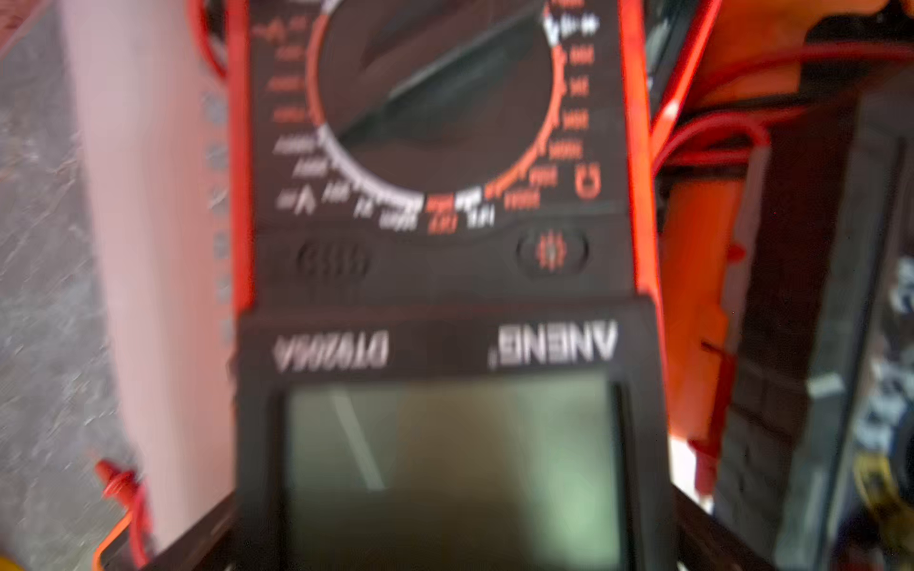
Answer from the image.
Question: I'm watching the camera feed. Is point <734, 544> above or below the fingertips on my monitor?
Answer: below

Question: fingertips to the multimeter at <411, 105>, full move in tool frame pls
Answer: left 0.8 centimeters, then up 8.9 centimeters, then forward 0.7 centimeters

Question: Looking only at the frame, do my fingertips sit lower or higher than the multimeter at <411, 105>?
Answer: lower

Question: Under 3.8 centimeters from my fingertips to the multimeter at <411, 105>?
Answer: no

